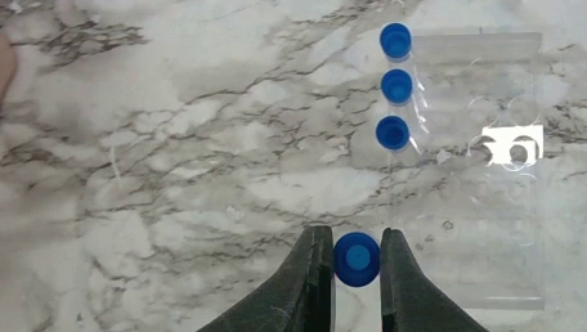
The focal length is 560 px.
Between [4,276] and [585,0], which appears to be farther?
[4,276]

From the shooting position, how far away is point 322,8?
0.320 meters

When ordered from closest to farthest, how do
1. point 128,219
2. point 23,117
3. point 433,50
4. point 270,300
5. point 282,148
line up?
point 270,300 < point 433,50 < point 282,148 < point 128,219 < point 23,117

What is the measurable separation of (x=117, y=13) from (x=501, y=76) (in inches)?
9.07

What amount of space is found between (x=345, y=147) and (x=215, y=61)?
93 mm

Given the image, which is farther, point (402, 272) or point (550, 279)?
point (550, 279)

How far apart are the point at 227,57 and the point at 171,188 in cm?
8.3

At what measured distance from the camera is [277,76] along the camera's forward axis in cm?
32.5

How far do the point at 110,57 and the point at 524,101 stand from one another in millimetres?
244

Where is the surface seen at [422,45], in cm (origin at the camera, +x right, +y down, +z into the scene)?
(7.2, -6.7, 30.3)

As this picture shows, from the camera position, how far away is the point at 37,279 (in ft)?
1.186

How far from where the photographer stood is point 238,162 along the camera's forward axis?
1.080 ft

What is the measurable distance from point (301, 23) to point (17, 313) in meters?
0.245

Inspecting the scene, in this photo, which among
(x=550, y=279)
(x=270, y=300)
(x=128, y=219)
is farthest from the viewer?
(x=128, y=219)

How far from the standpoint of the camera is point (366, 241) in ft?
0.461

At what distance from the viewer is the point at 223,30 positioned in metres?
0.336

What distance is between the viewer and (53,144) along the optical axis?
0.363 m

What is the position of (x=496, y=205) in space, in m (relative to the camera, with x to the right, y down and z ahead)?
(0.109, 0.021, 0.287)

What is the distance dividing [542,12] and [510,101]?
0.051 metres

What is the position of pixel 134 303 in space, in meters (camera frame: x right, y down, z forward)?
(-0.091, 0.080, 0.343)

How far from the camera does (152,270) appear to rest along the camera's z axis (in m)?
0.341

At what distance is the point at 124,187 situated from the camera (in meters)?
0.348

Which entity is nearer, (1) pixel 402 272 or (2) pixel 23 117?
(1) pixel 402 272
